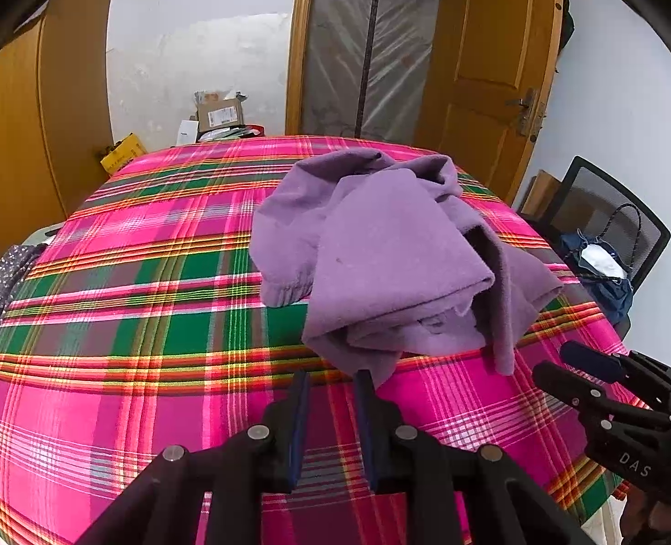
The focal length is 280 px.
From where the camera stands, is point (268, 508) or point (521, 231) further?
point (521, 231)

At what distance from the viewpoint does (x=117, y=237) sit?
0.843 ft

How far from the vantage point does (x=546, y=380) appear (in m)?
0.124

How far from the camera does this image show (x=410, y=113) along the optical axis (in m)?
1.545

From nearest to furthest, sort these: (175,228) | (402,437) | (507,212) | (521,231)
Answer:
1. (402,437)
2. (175,228)
3. (521,231)
4. (507,212)

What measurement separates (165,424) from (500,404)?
0.211m

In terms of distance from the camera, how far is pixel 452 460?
62 mm

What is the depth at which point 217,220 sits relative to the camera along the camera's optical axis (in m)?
0.283

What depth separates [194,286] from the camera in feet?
0.677

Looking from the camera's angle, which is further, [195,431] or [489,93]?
[489,93]

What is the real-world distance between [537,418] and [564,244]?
2.592 ft

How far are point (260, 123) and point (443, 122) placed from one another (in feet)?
3.337

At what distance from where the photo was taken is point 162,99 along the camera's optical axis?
3.294 ft

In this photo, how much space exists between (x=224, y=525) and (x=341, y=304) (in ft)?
0.348

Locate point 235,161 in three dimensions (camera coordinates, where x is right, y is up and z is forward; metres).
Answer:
(-0.169, 0.195, 0.436)

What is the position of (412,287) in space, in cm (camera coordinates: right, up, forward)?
(3.7, -0.7, 13.0)

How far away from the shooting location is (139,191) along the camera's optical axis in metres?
0.351

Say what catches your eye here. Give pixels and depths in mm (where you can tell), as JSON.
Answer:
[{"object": "open cardboard box", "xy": [220, 114], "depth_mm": 1052}, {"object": "open wooden door", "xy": [488, 61]}, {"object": "black mesh chair", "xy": [615, 225]}, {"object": "crumpled purple fleece garment", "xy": [382, 263], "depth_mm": 148}]
